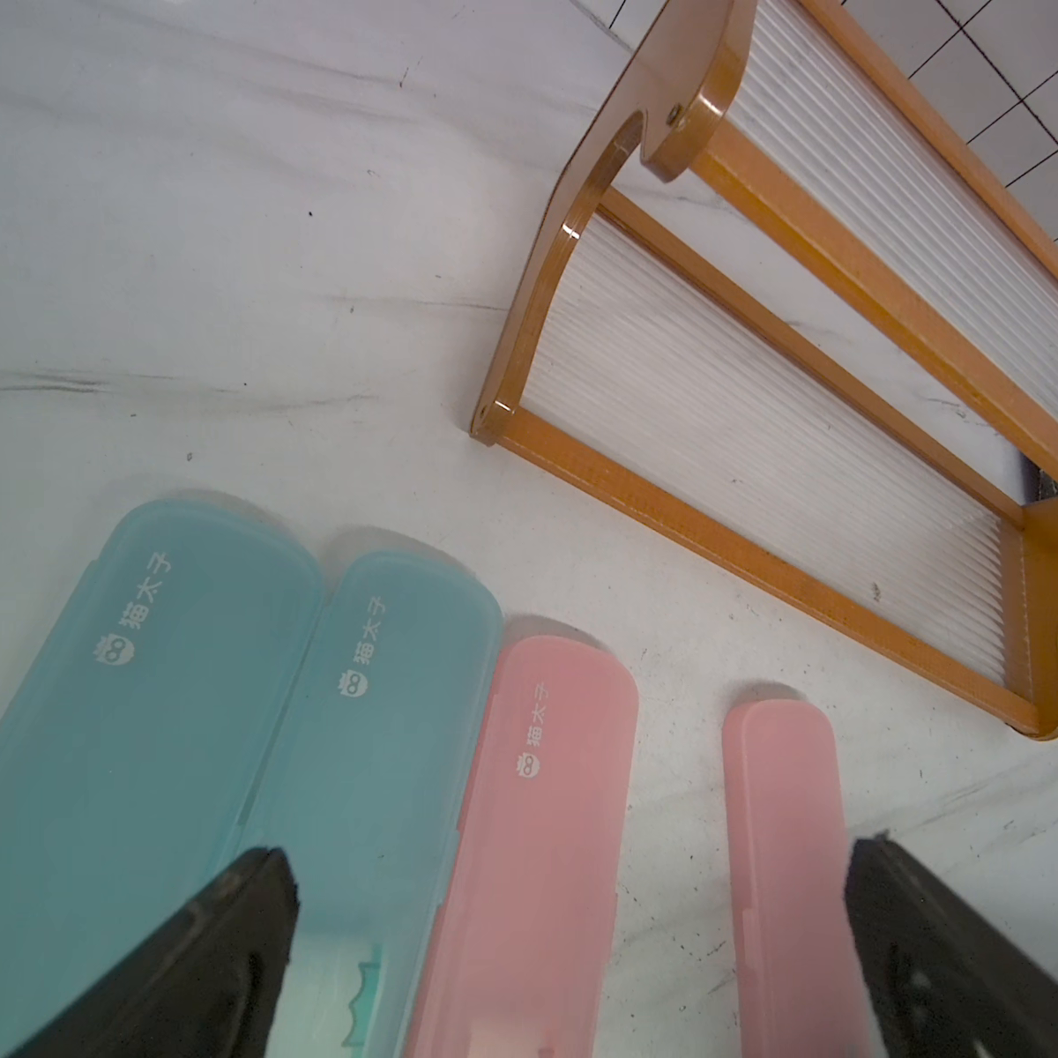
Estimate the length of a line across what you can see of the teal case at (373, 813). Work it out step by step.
Actual span: about 7.6 cm
Opposite edges: (260, 786), (456, 834)
Span in the image = sqrt((456 - 260)^2 + (834 - 786)^2) = 202 px
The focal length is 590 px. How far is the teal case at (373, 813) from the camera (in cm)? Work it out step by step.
Distance = focal length * actual span / span in the image = 590 * 7.6 / 202 = 22.2 cm
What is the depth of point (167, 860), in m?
0.19
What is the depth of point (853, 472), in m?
0.44
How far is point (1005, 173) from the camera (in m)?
0.50
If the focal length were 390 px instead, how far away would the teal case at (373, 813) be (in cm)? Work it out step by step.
Distance = focal length * actual span / span in the image = 390 * 7.6 / 202 = 14.7 cm
